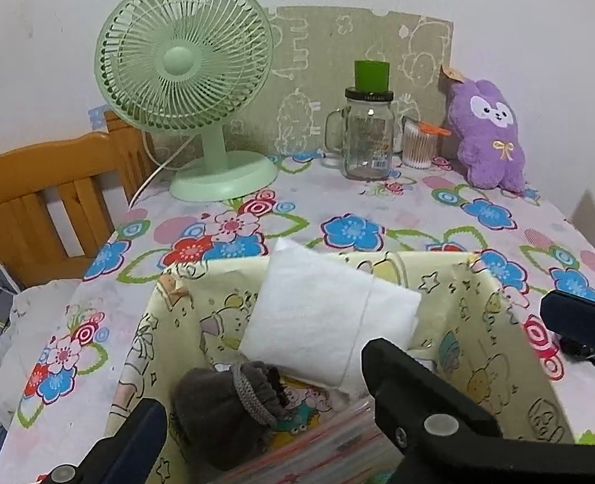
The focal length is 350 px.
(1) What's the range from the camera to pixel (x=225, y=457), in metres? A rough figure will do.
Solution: Approx. 0.15 metres
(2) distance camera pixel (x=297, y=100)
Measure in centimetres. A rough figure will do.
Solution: Approx. 61 centimetres
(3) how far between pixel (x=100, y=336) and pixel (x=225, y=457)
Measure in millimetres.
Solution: Approx. 203 millimetres
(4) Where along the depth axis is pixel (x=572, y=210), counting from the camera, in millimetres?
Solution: Approx. 721 millimetres
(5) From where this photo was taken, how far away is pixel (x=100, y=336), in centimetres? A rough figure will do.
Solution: Approx. 28 centimetres
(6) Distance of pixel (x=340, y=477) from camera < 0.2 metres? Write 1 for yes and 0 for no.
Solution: 1
